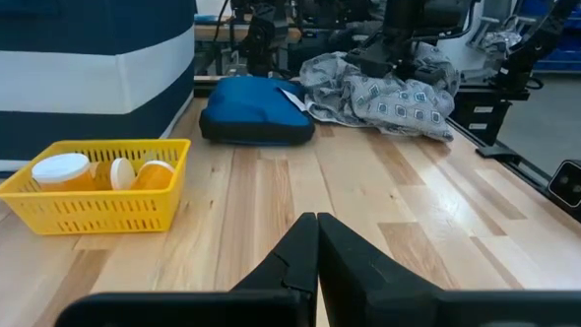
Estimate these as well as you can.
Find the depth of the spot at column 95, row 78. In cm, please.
Approx. 34.3cm.
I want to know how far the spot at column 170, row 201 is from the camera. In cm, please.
Approx. 30.7cm.
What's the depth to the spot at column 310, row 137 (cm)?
Approx. 51.4cm.
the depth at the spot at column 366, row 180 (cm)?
Approx. 43.2cm.
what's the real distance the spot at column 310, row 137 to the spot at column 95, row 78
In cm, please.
Approx. 30.1cm.
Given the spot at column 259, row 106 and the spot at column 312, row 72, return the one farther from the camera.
The spot at column 312, row 72.
